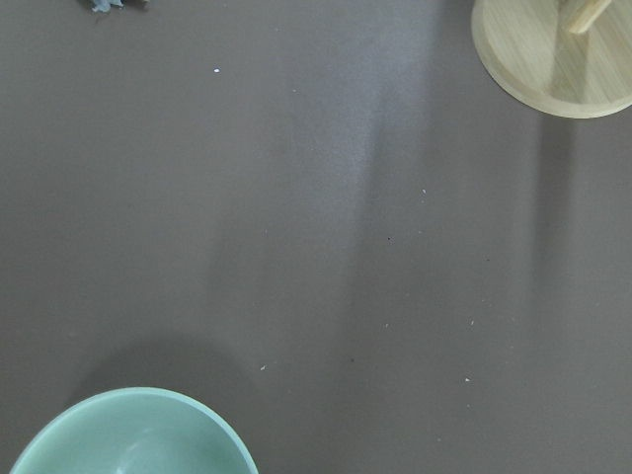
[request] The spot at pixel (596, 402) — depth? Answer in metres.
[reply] 0.294 metres
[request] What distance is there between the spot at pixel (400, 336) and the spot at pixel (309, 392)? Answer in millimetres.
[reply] 70 millimetres
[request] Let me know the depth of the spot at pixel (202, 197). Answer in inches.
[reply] 12.7 inches
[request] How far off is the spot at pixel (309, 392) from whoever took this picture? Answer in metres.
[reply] 0.292 metres
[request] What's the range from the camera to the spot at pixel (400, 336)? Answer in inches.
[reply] 11.9 inches
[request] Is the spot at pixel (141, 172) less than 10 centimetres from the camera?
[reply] no
